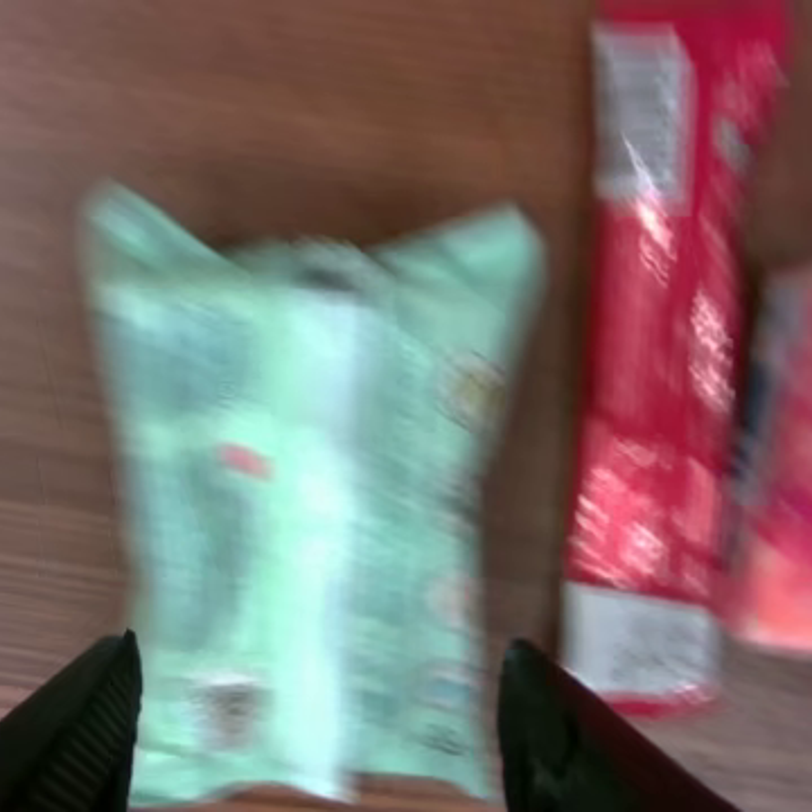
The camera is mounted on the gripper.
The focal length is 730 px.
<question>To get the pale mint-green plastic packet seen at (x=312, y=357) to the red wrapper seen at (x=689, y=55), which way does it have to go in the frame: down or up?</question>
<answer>up</answer>
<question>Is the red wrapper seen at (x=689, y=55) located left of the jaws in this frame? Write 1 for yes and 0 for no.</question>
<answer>0</answer>
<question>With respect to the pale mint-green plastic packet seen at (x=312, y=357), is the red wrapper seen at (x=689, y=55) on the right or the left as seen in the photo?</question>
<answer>right</answer>
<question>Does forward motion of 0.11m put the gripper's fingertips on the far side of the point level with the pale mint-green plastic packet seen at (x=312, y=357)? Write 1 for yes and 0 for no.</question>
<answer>1</answer>
